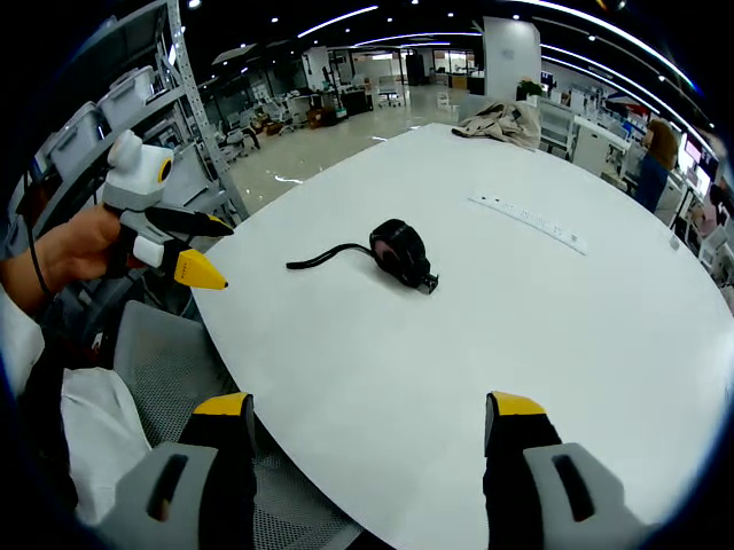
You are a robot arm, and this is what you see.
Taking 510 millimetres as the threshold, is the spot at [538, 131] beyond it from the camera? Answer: yep
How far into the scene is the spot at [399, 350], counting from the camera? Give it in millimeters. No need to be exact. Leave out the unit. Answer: 303
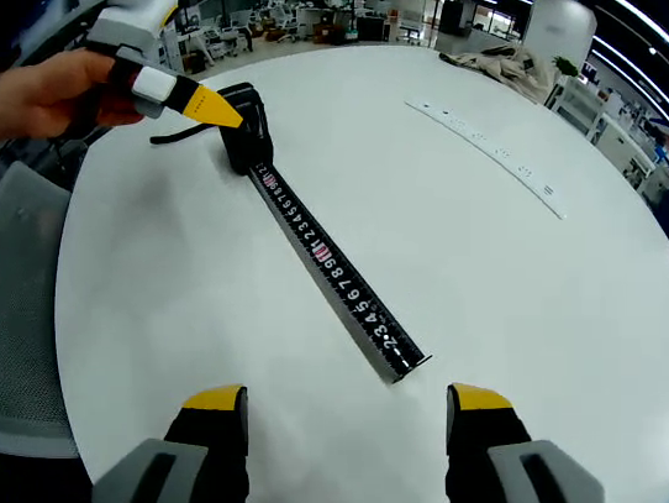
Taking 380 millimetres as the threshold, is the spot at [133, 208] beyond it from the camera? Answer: nope
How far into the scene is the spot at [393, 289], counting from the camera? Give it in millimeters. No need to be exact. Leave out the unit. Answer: 186
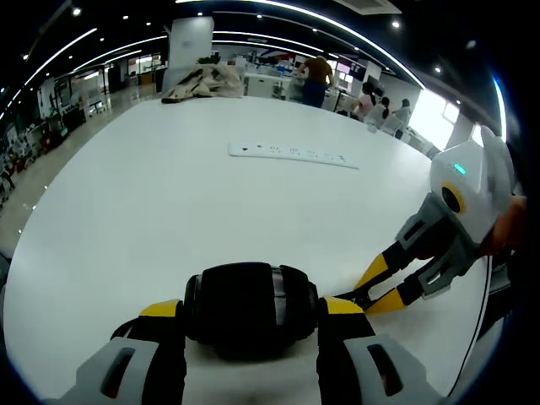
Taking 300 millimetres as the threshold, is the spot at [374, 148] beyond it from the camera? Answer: yep
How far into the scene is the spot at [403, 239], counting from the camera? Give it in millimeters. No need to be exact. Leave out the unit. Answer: 138
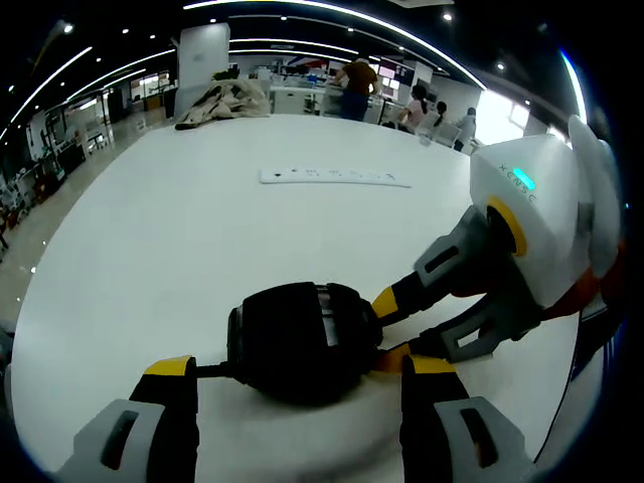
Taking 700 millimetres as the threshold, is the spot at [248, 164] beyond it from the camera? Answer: nope
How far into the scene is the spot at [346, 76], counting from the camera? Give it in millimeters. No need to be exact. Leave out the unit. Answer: 2127
